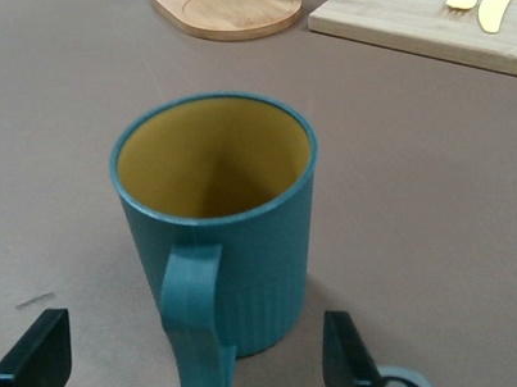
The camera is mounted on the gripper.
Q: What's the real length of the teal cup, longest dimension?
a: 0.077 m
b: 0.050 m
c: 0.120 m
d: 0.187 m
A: c
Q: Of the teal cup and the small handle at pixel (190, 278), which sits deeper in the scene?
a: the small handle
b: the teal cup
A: b
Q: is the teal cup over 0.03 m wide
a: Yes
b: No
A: a
